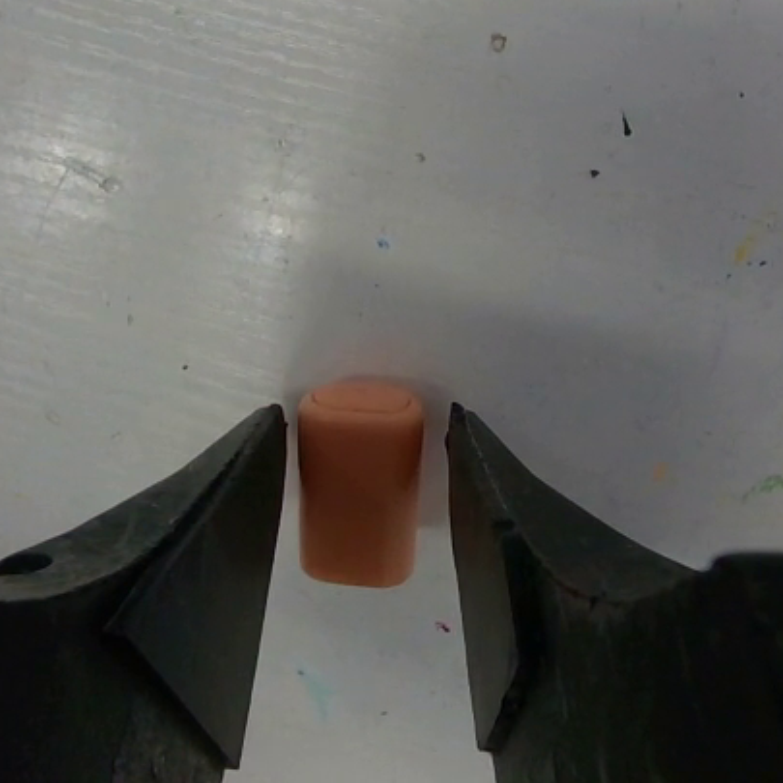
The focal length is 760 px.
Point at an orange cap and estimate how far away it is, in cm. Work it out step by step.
Pixel: (360, 426)
Endpoints: (360, 381), (360, 584)
Span in pixels = 584 - 381 = 203 px
Actual span ~ 4.1 cm
Depth = focal length * actual span / span in pixels = 760 * 4.1 / 203 = 15.3 cm
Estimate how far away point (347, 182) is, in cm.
13.7
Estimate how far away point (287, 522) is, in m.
0.17
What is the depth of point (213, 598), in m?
0.09
